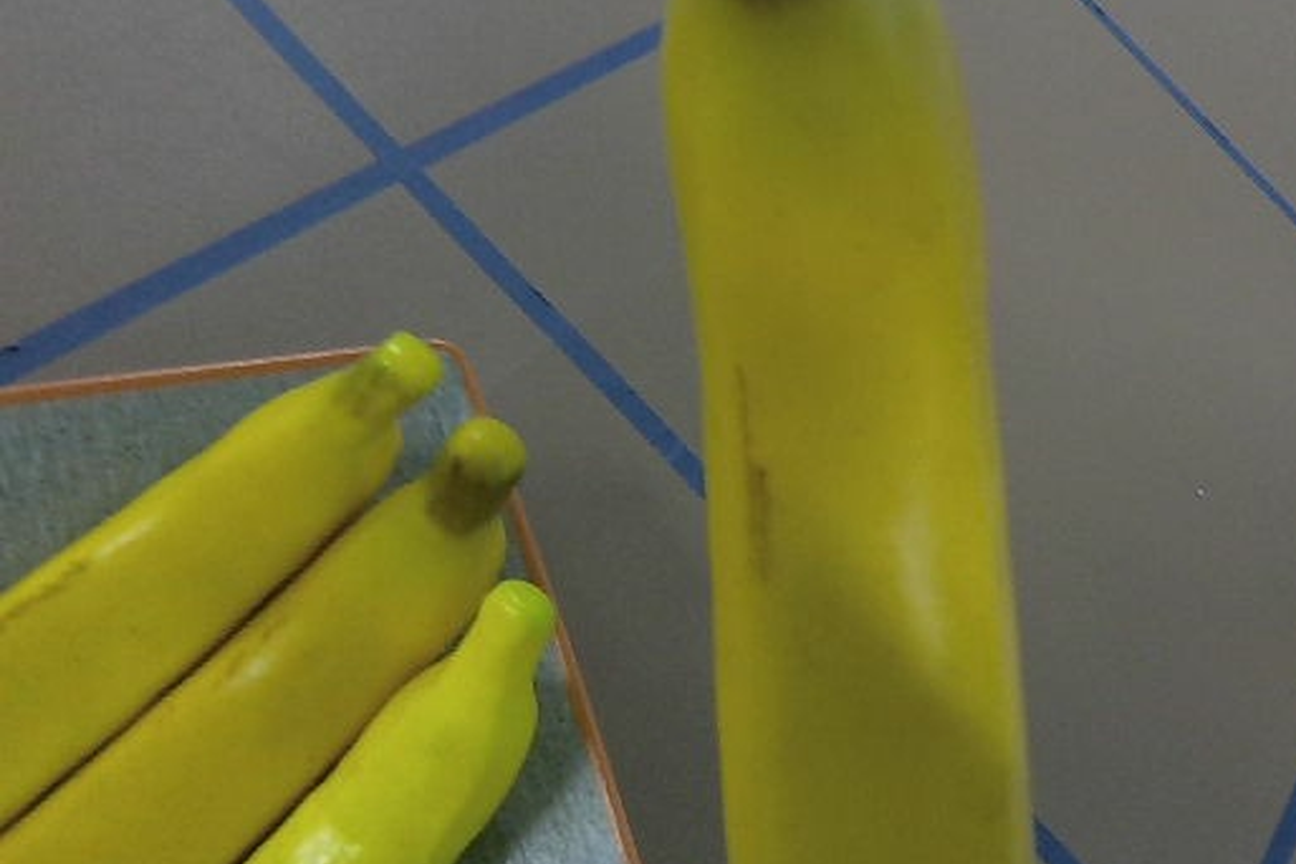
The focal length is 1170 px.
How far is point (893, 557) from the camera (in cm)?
11.9
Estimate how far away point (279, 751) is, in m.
0.24
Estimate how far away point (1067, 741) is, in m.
0.42
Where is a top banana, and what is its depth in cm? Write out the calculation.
Pixel: (877, 817)
Edges: (707, 430), (994, 406)
Apparent size = √((994 − 707)² + (430 − 406)²) = 288 px
True size ≈ 3.1 cm
Distance = focal length × true size ÷ apparent size = 1170 × 3.1 ÷ 288 = 12.6 cm
